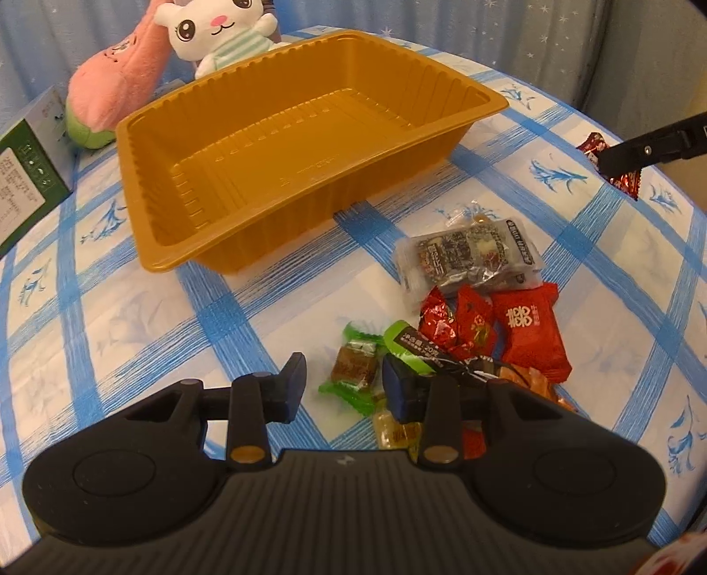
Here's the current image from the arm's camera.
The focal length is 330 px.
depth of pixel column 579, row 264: 8 inches
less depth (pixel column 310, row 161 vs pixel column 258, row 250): Pixel column 258, row 250
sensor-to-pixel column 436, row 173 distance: 10 inches
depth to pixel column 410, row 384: 4 inches
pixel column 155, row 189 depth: 8 inches
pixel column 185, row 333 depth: 7 inches
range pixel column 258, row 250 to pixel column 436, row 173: 6 inches
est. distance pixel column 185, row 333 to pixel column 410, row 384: 6 inches
